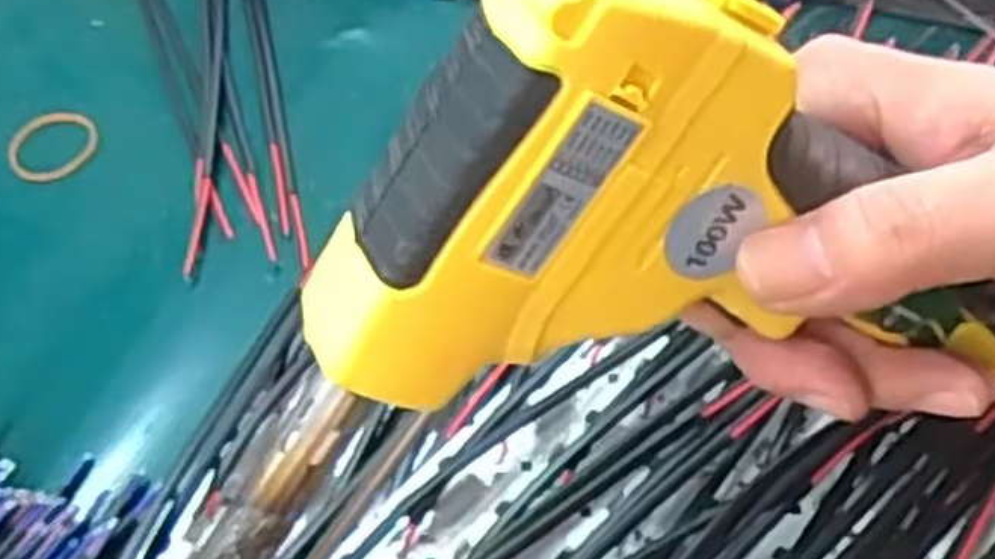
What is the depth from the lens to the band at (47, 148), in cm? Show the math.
Edges: (5, 147), (99, 147)
Actual size across the line of sight ~ 3.6 cm
Apparent size = 99 - 5 = 94 px
Focal length ~ 1190 px
Depth = focal length * actual size / apparent size = 1190 * 3.6 / 94 = 45.6 cm
